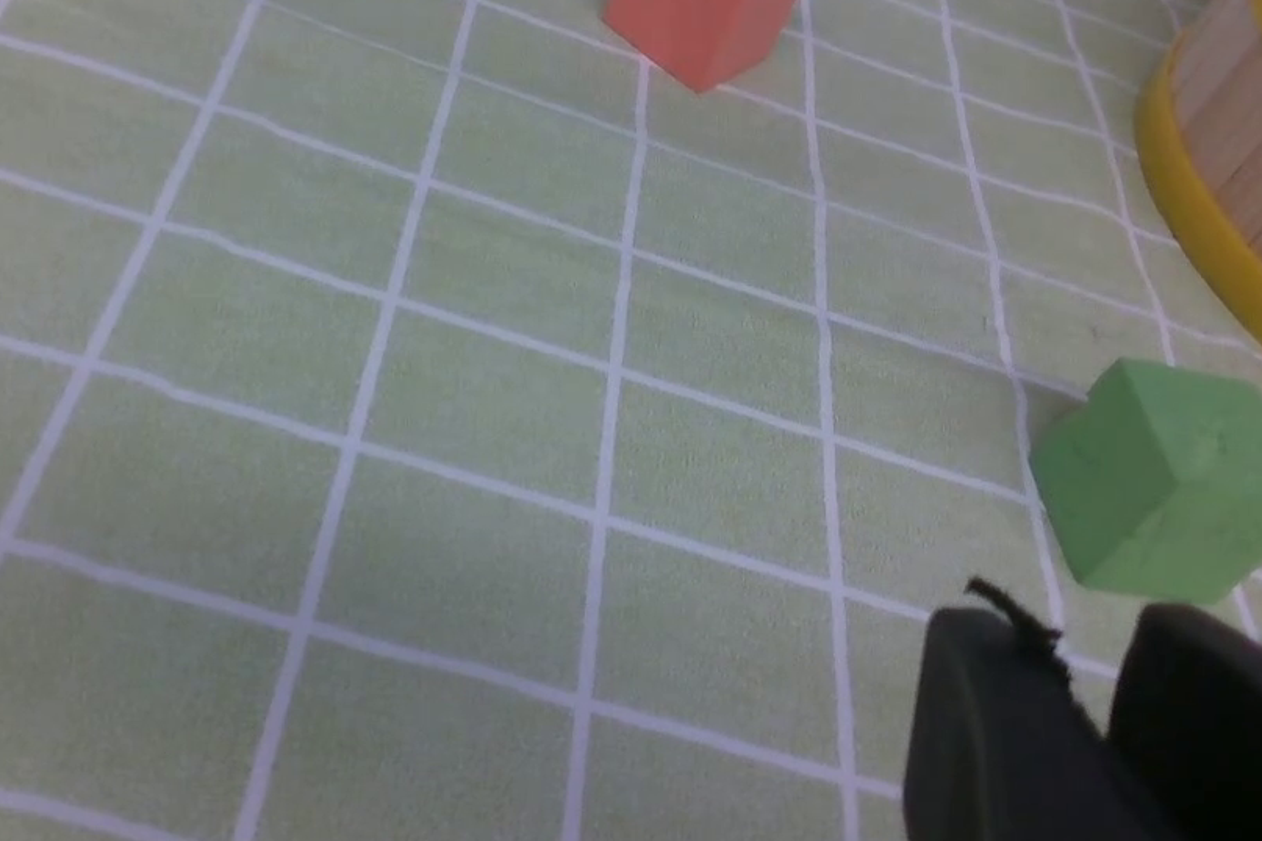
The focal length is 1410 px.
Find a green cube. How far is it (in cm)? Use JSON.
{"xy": [1168, 501], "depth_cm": 27.2}
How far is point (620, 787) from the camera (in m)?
0.225
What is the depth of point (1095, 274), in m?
0.371
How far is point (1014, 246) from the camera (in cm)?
36.7
